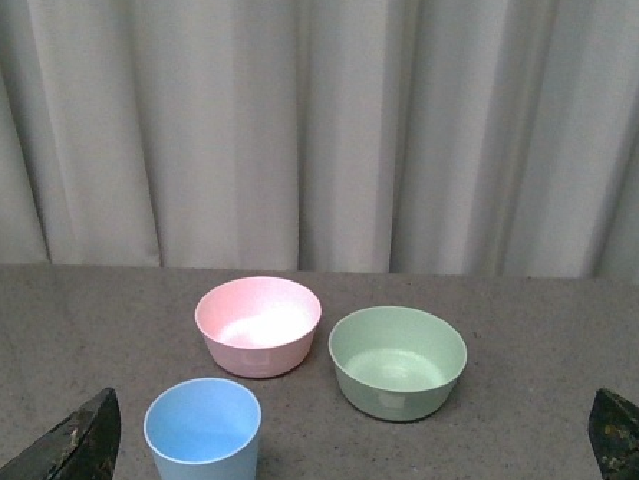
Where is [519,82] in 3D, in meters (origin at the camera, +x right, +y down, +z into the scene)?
(0.213, -0.167, 0.629)

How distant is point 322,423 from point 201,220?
0.313 metres

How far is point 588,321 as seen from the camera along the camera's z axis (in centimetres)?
62.2

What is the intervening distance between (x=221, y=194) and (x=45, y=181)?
213 millimetres

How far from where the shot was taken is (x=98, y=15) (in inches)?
22.23

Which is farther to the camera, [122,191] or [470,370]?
[122,191]

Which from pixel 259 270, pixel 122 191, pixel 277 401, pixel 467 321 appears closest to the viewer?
pixel 277 401

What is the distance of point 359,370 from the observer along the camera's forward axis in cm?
53.0

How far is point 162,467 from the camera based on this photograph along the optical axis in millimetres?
346

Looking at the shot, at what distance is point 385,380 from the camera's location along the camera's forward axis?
0.523m

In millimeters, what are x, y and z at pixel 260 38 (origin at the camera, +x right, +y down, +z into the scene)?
(-59, -199, 574)

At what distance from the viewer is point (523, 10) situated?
1.917ft

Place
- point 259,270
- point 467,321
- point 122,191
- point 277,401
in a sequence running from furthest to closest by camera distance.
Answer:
point 259,270 → point 122,191 → point 467,321 → point 277,401

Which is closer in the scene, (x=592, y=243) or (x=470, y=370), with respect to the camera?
(x=470, y=370)

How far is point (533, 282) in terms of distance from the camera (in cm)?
69.7

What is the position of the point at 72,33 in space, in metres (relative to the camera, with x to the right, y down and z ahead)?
(-0.244, -0.203, 0.565)

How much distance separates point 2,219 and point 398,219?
0.478 m

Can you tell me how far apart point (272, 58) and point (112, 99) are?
0.574 feet

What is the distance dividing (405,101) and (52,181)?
418mm

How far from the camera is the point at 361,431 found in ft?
1.528

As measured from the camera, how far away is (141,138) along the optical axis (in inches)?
25.43

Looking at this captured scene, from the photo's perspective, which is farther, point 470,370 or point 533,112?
point 533,112

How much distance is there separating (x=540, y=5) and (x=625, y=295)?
33.9 centimetres
